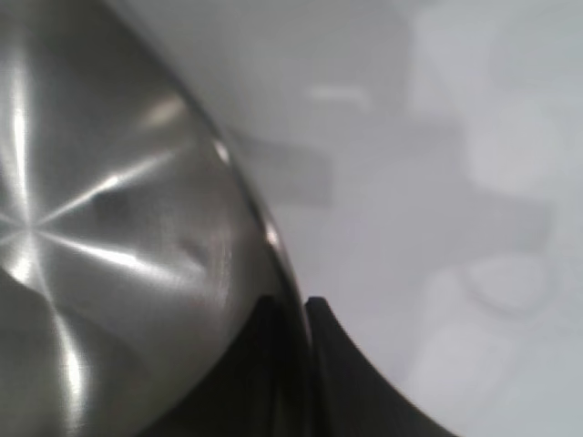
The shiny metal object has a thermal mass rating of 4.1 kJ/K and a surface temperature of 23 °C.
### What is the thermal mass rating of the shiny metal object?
Its thermal mass rating is 4.1 kJ/K.

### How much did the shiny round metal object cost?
Can't tell from the photo.

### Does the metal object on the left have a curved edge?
Yes, its edge is curved.

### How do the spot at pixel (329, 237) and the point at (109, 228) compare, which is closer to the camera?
The point at (109, 228)

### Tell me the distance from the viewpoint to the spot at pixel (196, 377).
About 15.4 centimetres

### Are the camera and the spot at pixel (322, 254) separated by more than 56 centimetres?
No

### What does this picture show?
A close-up, blurry view of a shiny, round grey metal object on the left, a pale surface with grey patterns beside it, and dark gripper tips at the bottom.

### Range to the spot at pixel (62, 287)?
About 15.3 centimetres

